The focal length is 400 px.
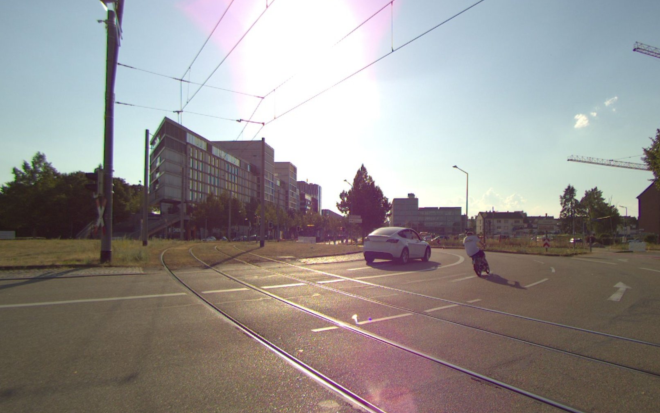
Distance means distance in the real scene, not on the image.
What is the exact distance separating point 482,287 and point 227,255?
11.9 metres

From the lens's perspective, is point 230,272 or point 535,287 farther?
point 230,272

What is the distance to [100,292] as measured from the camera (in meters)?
8.61

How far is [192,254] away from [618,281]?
17.0m

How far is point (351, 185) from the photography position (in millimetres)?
78111

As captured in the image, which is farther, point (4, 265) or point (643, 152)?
point (643, 152)

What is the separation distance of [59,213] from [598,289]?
71427 millimetres

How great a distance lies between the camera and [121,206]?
69537 millimetres

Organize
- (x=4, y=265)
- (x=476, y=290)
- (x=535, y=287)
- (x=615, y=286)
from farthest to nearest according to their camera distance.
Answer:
1. (x=4, y=265)
2. (x=615, y=286)
3. (x=535, y=287)
4. (x=476, y=290)

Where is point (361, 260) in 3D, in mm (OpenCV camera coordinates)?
(1386, 2292, 17635)

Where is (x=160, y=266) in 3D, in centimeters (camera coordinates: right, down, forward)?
(-564, 192, 1356)

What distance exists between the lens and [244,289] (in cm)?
908

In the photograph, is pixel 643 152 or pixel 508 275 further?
pixel 643 152

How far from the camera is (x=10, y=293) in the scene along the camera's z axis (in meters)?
8.36

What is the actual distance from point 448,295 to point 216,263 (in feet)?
29.2

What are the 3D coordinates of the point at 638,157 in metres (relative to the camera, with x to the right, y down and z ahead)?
(21.80, -3.30, 27.86)

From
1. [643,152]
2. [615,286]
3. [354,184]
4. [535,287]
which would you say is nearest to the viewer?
[535,287]

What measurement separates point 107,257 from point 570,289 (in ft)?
48.0

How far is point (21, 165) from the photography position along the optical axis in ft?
203

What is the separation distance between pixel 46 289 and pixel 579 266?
1907 cm

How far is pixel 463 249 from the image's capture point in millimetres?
13493

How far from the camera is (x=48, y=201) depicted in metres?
61.3

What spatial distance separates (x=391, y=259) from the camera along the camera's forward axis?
17.1m
